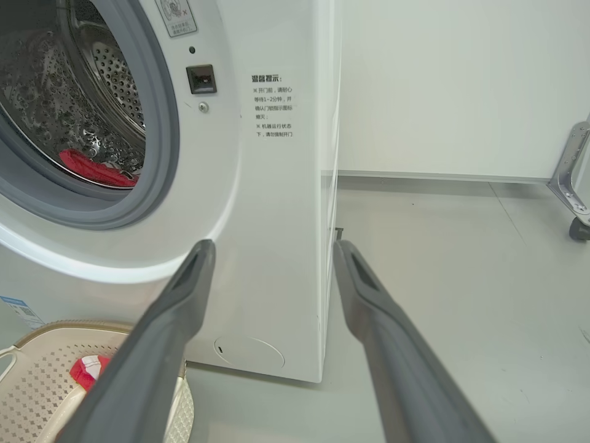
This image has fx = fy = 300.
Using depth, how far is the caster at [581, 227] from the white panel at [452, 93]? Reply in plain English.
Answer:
The Euclidean distance from the caster at [581, 227] to the white panel at [452, 93] measures 0.42 m.
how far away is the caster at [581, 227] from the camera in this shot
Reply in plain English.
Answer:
The distance from the camera to the caster at [581, 227] comes out to 0.73 m.
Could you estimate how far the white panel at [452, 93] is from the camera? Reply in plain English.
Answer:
From the lens, the white panel at [452, 93] is about 0.75 m away.
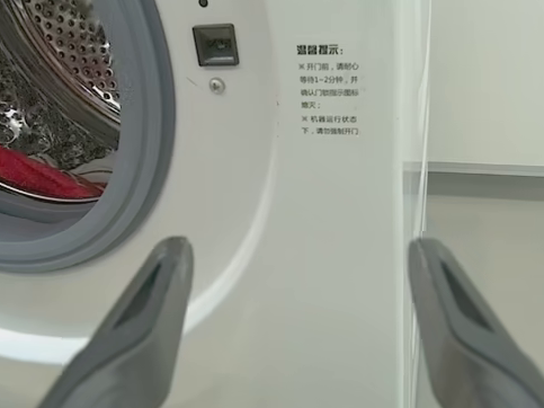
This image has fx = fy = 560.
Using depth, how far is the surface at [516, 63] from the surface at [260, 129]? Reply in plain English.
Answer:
The Euclidean distance from the surface at [516, 63] to the surface at [260, 129] measures 0.65 m.
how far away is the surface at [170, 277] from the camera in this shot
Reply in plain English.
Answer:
The distance from the camera to the surface at [170, 277] comes out to 0.09 m.
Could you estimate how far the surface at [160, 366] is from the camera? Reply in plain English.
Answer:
From the lens, the surface at [160, 366] is about 0.08 m away.
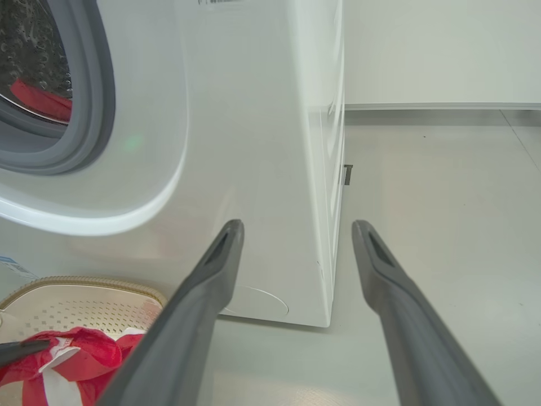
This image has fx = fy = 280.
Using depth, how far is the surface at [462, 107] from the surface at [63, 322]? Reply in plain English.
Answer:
The Euclidean distance from the surface at [462, 107] to the surface at [63, 322] measures 0.97 m.
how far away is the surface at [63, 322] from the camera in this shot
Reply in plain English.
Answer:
The distance from the camera to the surface at [63, 322] comes out to 0.44 m.
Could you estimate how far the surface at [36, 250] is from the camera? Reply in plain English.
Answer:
From the lens, the surface at [36, 250] is about 0.40 m away.
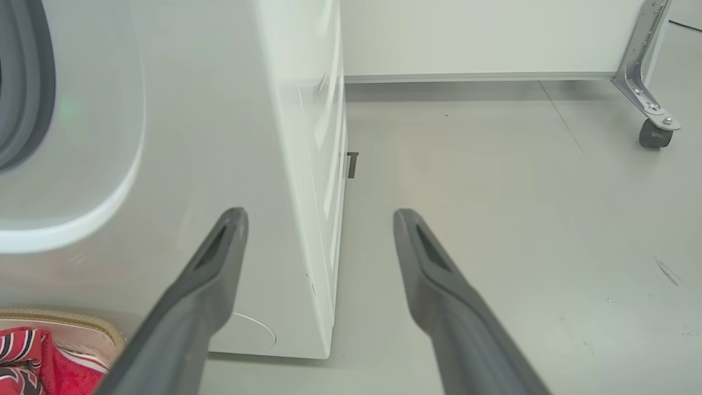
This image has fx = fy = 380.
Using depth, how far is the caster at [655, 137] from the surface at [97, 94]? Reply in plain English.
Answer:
The Euclidean distance from the caster at [655, 137] to the surface at [97, 94] measures 0.86 m.
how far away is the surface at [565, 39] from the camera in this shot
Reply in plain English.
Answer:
The distance from the camera to the surface at [565, 39] comes out to 0.77 m.
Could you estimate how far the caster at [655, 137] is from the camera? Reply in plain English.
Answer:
From the lens, the caster at [655, 137] is about 0.72 m away.
